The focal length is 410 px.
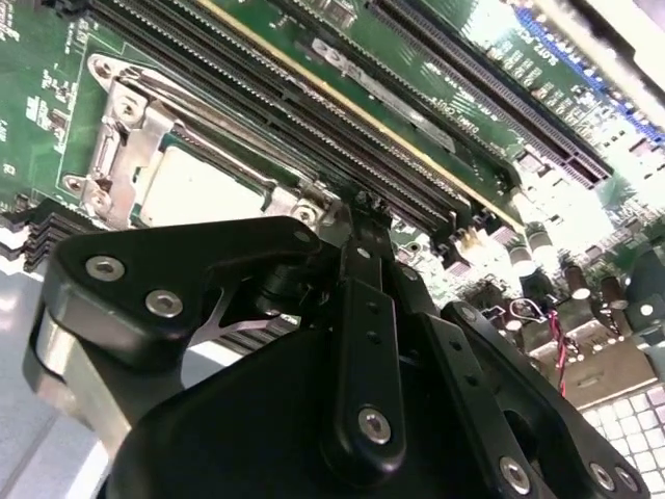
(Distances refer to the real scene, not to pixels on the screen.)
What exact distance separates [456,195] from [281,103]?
67 mm

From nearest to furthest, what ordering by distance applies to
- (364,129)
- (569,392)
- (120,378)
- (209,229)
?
(120,378)
(209,229)
(364,129)
(569,392)

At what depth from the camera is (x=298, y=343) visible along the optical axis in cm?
8.2

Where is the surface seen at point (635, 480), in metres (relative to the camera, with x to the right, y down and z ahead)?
(0.060, 0.046, 0.080)

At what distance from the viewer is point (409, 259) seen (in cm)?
16.8

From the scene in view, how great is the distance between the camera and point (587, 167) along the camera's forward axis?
0.398 feet

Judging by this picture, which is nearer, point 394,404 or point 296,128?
point 394,404

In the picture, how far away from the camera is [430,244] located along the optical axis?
148 millimetres

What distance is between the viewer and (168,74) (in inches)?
5.11

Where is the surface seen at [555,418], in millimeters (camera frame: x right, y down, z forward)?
(48, 37, 88)

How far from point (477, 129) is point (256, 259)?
0.082 metres

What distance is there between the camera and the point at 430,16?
0.337ft

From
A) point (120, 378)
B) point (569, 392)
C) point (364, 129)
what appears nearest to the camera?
point (120, 378)

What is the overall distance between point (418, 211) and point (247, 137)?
65mm

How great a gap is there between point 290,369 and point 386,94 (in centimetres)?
7.6

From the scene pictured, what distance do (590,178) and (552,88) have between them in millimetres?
30

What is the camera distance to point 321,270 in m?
0.117

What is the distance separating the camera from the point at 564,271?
0.161m

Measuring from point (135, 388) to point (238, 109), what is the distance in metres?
0.094

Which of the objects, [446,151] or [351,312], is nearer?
[351,312]

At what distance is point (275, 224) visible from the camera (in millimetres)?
113

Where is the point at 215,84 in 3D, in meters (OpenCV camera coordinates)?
(-0.036, -0.051, 0.127)

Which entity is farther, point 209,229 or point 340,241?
point 340,241
